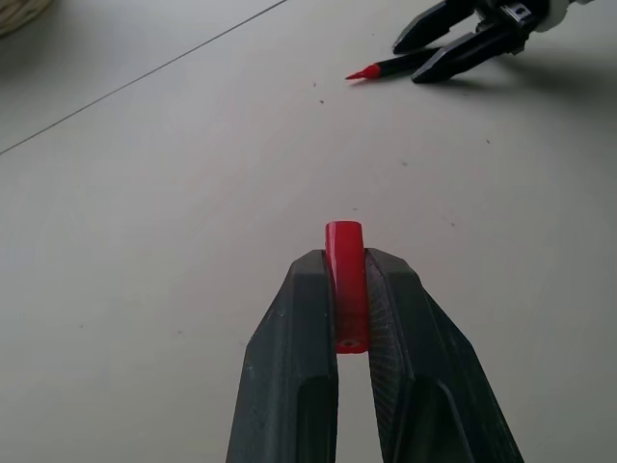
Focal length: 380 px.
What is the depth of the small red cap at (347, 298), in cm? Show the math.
Physical size ≈ 3.2 cm
Opposite edges: (342, 221), (352, 352)
Size in the image = √((352 − 342)² + (352 − 221)²) = 131 px
Distance from the camera = focal length × physical size / size in the image = 380 × 3.2 / 131 = 9.3 cm
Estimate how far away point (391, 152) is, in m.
0.256
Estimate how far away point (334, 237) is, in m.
0.096
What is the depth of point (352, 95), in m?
0.285
